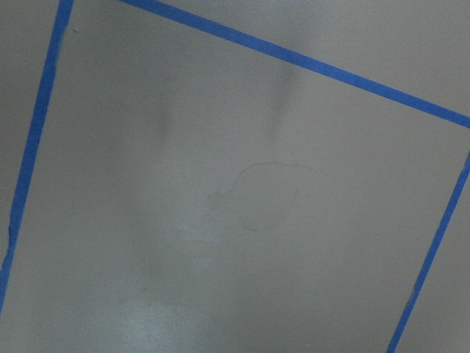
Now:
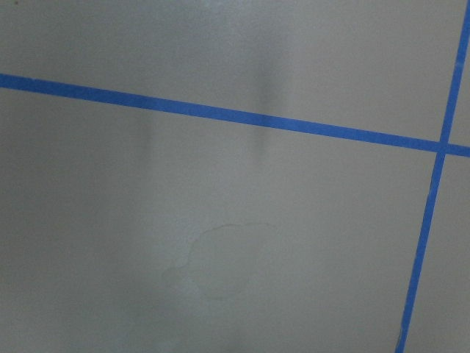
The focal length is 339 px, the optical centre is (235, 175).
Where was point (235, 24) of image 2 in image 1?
out of view
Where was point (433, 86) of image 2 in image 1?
out of view
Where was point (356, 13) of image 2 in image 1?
out of view
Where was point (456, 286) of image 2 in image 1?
out of view
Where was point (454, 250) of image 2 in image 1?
out of view
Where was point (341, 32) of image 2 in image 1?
out of view
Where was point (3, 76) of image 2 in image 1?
out of view
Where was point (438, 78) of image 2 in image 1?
out of view
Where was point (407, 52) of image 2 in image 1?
out of view
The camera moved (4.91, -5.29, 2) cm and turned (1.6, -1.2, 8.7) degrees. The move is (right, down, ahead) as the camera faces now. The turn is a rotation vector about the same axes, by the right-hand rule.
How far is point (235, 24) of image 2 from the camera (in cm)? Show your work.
Same point in image 1: out of view, so can't triangulate
Estimated depth ≈ 27.5 cm
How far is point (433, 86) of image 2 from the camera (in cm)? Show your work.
Same point in image 1: out of view, so can't triangulate
Estimated depth ≈ 31.4 cm
